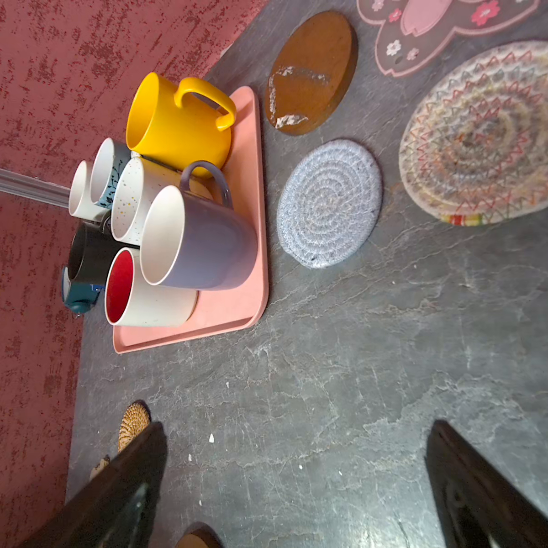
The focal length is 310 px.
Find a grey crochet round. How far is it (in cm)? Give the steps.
Pixel: (332, 195)
Opposite edges: (292, 256), (368, 152)
Size in the image = √((368 - 292)² + (256 - 152)²) = 129 px
Physical size ≈ 10.3 cm
Distance from the camera = focal length × physical size / size in the image = 310 × 10.3 / 129 = 24.8 cm
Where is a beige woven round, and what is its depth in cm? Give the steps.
Pixel: (505, 132)
Opposite edges: (482, 53), (528, 212)
Size in the image = √((528 - 482)² + (212 - 53)²) = 166 px
Physical size ≈ 10.3 cm
Distance from the camera = focal length × physical size / size in the image = 310 × 10.3 / 166 = 19.2 cm
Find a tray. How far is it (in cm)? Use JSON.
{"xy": [229, 311], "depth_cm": 33.8}
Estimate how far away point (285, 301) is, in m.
0.289
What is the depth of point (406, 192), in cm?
22.5
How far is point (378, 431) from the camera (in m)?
0.211
